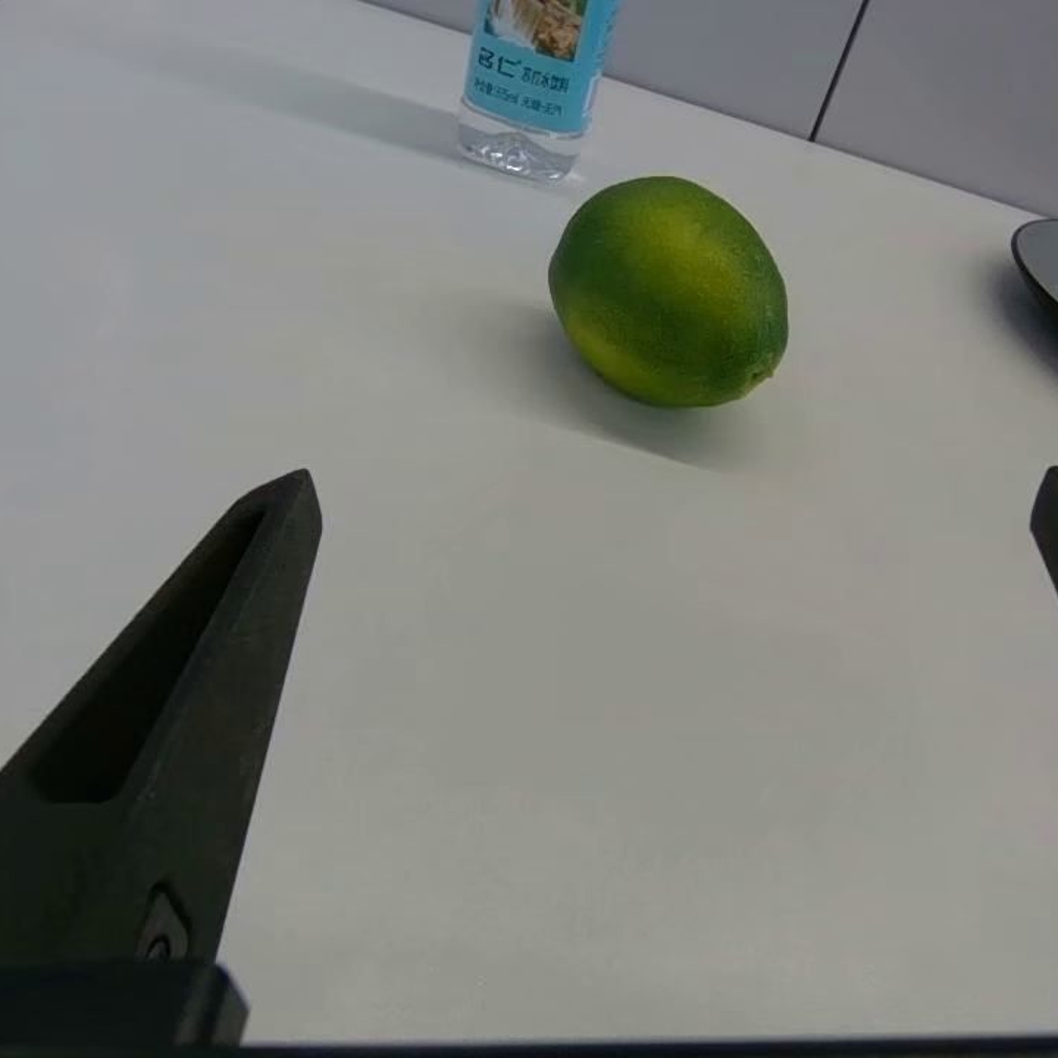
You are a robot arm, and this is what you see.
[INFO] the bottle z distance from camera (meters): 0.42
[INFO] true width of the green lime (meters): 0.07
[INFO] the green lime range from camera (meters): 0.28
